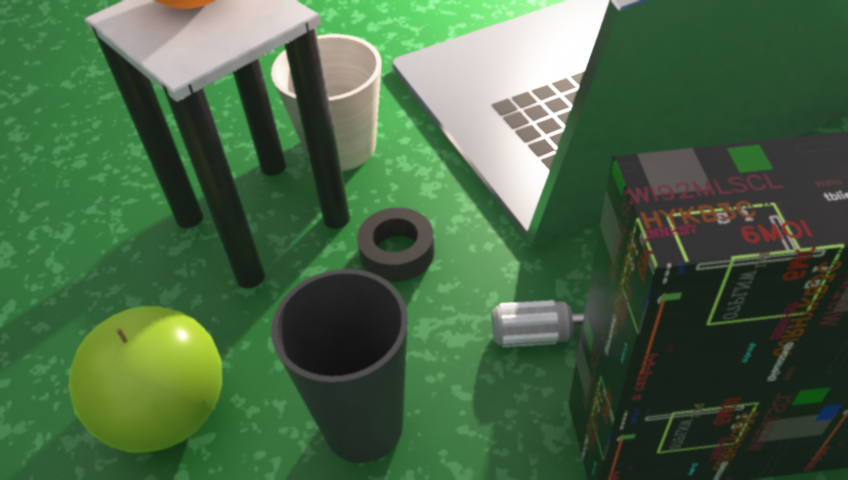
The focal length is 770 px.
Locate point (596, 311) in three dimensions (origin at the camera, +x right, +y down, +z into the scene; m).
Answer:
(0.082, 0.034, 0.368)

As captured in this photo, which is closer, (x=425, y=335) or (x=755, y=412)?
(x=755, y=412)

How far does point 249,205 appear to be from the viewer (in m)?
0.591

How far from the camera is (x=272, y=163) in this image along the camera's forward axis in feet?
1.974

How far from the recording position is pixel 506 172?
0.583 meters

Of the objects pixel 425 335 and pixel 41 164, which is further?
pixel 41 164

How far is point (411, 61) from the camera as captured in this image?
68.2cm

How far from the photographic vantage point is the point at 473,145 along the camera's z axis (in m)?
0.605

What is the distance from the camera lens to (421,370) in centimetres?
48.6

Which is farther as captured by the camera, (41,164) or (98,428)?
(41,164)

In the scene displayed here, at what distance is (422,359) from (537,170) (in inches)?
7.09

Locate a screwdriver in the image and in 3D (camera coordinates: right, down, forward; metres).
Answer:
[533,323], at (0.068, 0.052, 0.476)

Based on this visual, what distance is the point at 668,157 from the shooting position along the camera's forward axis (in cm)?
31.0

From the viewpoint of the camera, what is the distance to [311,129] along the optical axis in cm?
49.8

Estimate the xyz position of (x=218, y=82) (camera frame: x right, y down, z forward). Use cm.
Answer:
(-18.6, -14.2, 69.6)

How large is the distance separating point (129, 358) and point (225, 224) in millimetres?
110

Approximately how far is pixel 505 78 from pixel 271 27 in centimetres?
27.1

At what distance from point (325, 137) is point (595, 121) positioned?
0.178 metres
